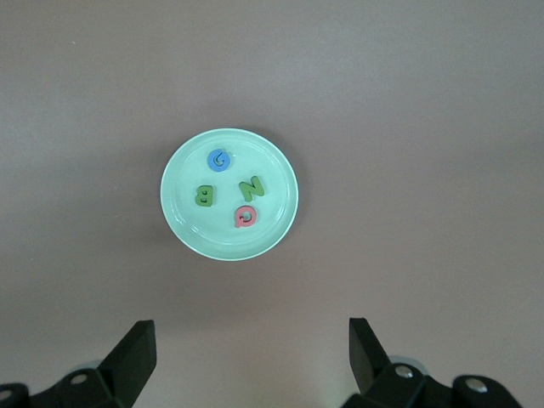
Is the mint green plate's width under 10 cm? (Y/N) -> N
